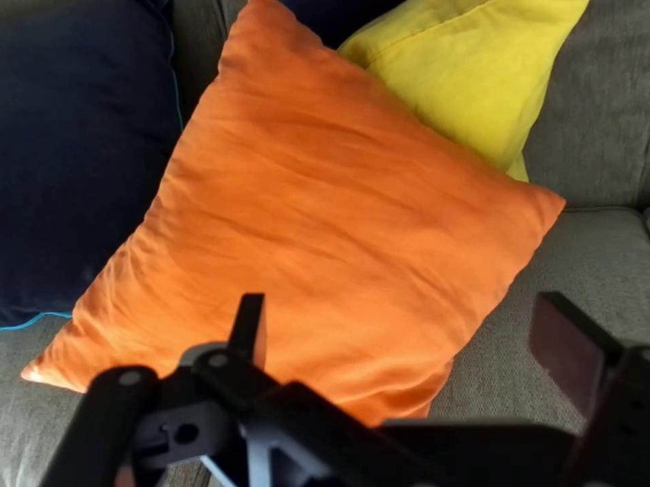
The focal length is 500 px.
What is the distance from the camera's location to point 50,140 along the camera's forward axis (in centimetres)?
53.5

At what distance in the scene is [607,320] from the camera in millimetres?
590

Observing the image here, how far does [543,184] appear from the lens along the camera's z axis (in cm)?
72.3

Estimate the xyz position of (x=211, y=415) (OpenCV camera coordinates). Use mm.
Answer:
(-26, 39, 111)

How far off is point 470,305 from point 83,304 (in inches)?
13.85

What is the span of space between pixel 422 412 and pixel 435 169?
258 mm

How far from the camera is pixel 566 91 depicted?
0.653 meters

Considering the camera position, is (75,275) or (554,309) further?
(75,275)

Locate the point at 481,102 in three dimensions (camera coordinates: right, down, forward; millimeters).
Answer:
(134, -122, 434)

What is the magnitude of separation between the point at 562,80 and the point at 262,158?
45.4 centimetres

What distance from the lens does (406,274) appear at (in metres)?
0.423

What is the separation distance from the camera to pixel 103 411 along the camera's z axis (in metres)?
0.095

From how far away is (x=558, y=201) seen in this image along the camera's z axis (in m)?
0.482

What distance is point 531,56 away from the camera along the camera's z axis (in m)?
0.416

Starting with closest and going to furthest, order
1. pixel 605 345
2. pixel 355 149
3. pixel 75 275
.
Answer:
pixel 605 345, pixel 355 149, pixel 75 275

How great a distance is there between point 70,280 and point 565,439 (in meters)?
0.539

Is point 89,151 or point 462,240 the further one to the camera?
point 89,151

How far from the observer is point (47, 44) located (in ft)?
1.851

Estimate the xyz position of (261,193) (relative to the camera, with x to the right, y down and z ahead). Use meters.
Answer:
(-0.051, -0.040, 0.397)

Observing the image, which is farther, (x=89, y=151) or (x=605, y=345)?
(x=89, y=151)

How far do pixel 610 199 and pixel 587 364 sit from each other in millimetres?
688

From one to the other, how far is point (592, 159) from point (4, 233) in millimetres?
737

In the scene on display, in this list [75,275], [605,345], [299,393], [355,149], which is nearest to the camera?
[299,393]
